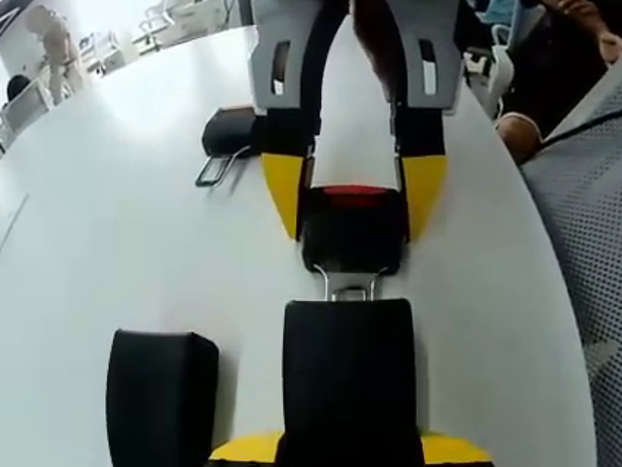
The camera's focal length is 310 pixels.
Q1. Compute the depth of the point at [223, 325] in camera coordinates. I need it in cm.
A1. 15.0

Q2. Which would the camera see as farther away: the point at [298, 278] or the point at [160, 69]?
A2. point at [160, 69]

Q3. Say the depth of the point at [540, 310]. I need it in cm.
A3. 13.3

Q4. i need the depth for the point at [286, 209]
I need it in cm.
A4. 16.0

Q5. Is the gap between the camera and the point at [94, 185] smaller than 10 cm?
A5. no

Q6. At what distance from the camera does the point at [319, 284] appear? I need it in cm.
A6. 15.8

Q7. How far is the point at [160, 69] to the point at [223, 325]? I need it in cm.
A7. 50.0

